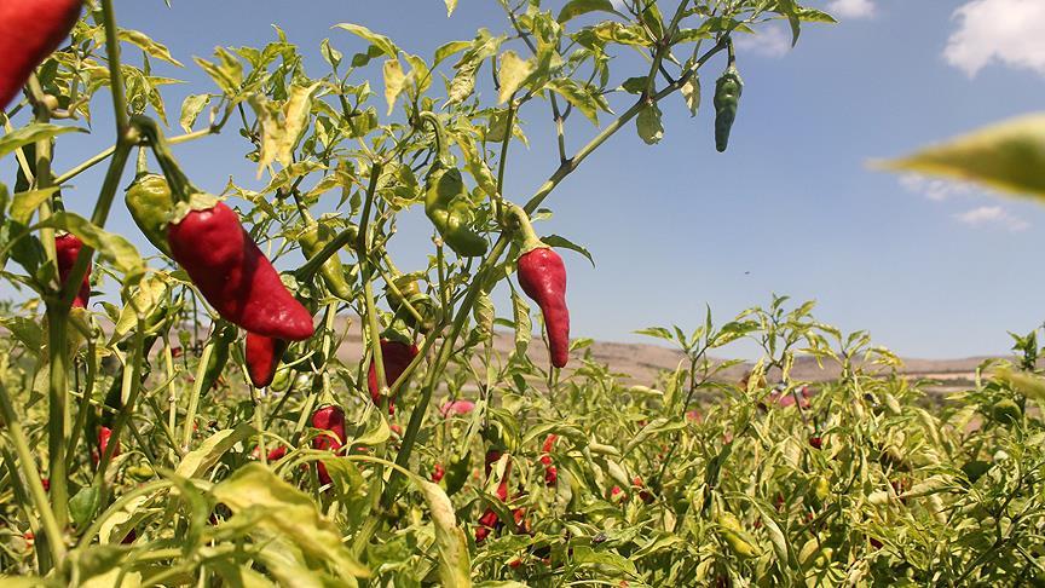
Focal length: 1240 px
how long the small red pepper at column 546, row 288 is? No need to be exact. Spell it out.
Ten centimetres.
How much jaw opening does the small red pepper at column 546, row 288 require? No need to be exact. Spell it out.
Two centimetres.
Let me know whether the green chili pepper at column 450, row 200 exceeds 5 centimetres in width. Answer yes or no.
No.
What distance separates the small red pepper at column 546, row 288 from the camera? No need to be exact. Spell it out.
Seventy-two centimetres.
